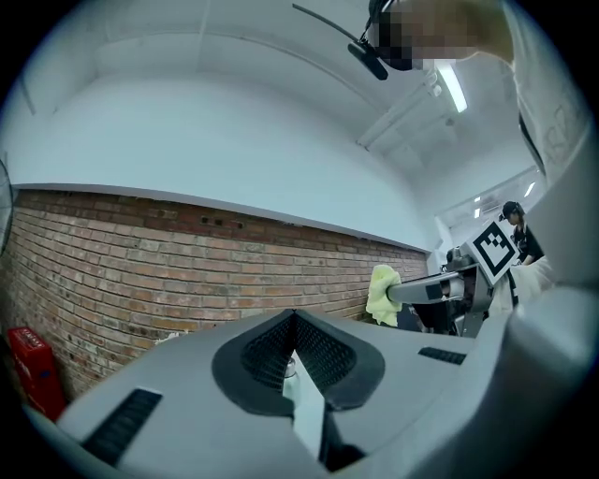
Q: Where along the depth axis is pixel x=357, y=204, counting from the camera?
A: ~45.3 inches
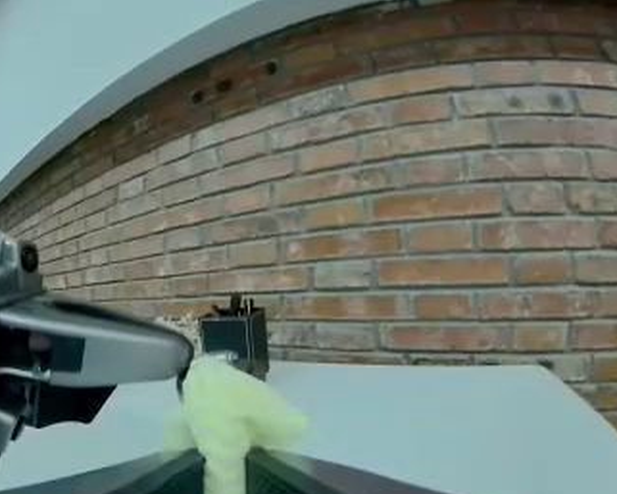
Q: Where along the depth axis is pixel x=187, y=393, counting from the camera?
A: ~3.7 inches
